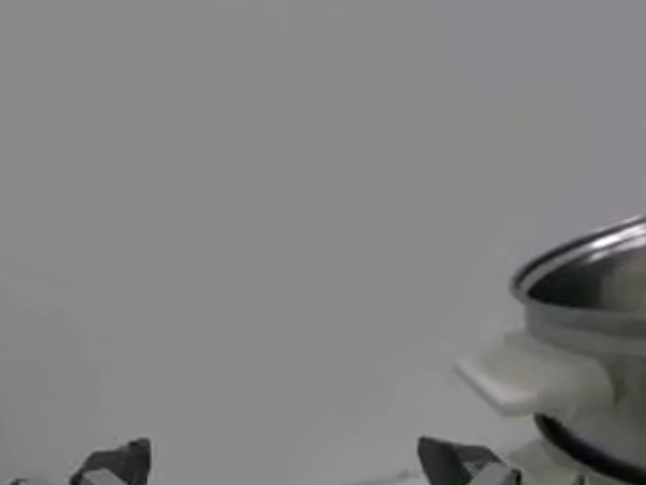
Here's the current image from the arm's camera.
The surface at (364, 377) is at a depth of 0.66 meters.
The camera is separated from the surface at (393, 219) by 0.65 meters.
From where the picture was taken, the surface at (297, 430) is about 0.66 meters away.
